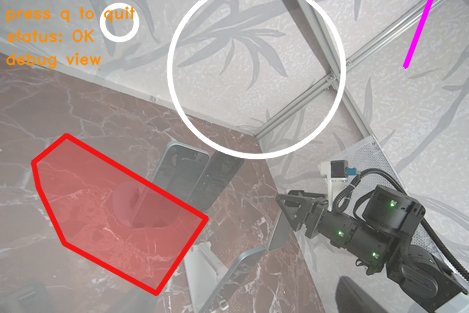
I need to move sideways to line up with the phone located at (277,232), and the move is 0.075 metres to the right.
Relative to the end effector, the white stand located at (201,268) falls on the left.
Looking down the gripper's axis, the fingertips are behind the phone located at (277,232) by 0.290 metres.
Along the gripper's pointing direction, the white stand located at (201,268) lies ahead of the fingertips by 0.211 metres.
